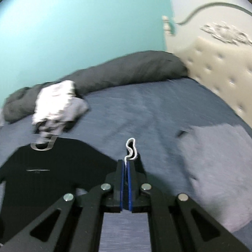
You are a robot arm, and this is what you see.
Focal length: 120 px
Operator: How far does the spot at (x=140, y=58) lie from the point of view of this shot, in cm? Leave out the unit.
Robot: 77.7
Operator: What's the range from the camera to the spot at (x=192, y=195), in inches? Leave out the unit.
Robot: 9.5
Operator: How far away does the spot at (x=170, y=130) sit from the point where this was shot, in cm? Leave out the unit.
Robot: 44.2
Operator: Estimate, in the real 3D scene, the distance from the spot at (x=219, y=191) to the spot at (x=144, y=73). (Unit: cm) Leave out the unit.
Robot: 78.1
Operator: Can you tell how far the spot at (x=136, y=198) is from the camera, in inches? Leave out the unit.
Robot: 2.7
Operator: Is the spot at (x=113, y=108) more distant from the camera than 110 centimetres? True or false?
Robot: false
